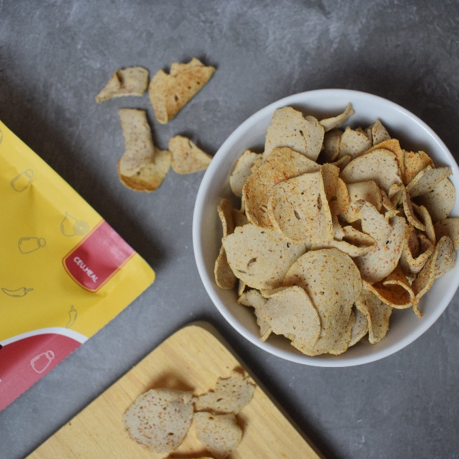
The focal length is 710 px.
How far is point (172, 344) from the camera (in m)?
0.468
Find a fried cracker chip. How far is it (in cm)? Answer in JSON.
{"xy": [329, 294], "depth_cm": 38.2}
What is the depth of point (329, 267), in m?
0.379
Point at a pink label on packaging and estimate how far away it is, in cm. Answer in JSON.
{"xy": [97, 258], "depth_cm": 46.4}
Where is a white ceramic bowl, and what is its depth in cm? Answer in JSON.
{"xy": [256, 140], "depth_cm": 41.2}
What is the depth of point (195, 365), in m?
0.471
